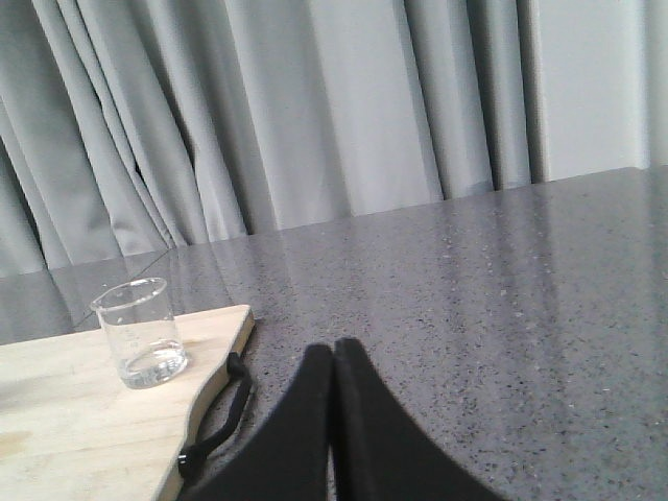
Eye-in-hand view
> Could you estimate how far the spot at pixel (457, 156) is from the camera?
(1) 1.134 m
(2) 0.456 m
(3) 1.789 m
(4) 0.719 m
(4)
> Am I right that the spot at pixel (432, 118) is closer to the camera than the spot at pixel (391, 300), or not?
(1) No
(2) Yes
(1)
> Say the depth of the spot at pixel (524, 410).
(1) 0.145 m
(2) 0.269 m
(2)
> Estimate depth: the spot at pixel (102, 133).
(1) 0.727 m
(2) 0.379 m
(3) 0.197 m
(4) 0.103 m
(1)
